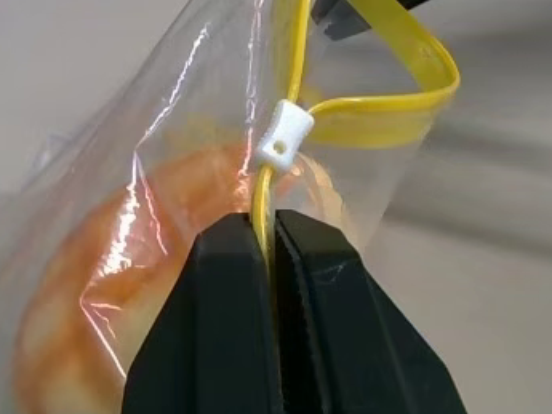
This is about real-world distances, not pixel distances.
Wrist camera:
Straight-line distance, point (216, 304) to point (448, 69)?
The straight-line distance between point (216, 304) and point (448, 69) is 113 mm.
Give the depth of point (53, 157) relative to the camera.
Point (53, 157) lies at roughly 273 mm from the camera.
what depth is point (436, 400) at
The camera is separated from point (436, 400) by 66 mm.
